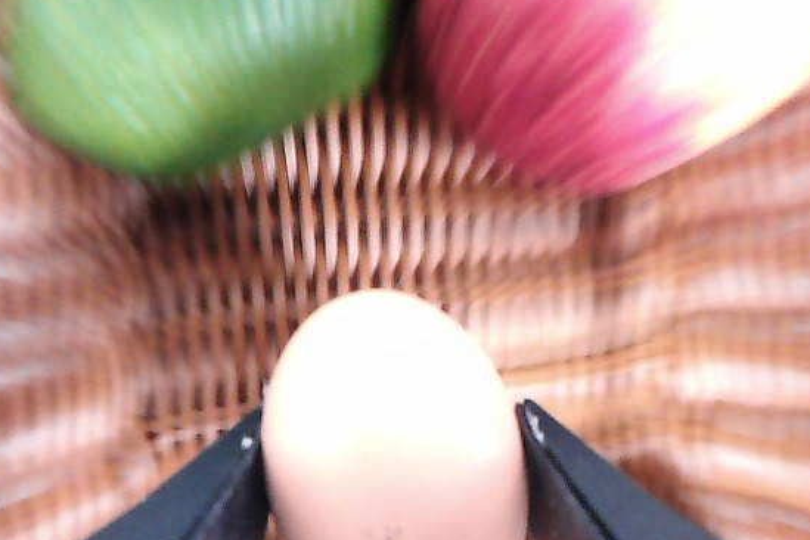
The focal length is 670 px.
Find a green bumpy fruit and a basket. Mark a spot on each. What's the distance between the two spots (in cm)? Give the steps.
Green bumpy fruit: at (174, 34), depth ≈ 11.1 cm
Basket: at (106, 317), depth ≈ 15.2 cm
Difference in the image plane ≈ 5.8 cm
Depth difference = 15.2 - 11.1 = 4.1 cm
Distance = √(difference in the image plane² + depth difference²) = √(5.8² + 4.1²) = 7.1 cm
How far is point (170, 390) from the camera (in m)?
0.163
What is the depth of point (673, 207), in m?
0.167
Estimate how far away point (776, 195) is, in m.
0.145
